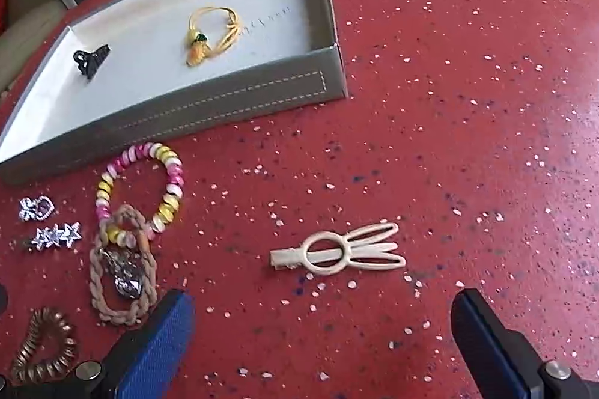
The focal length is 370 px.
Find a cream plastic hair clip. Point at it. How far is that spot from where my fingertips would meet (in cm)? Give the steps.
Where the fingertips would meet: pixel (323, 298), depth ≈ 12.9 cm
Cream plastic hair clip: pixel (365, 250), depth ≈ 15.3 cm
Ahead = object depth - fingertip depth = 15.3 - 12.9 = 2.4 cm
Right of the fingertips ≈ 1.8 cm
Down from the fingertips ≈ -1.4 cm
Straight-line distance = √(ahead² + right² + down²) = √(2.4² + 1.8² + (-1.4)²) = 3.3 cm
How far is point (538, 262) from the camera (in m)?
0.14
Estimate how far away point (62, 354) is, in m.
0.15
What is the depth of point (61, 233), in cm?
19.1
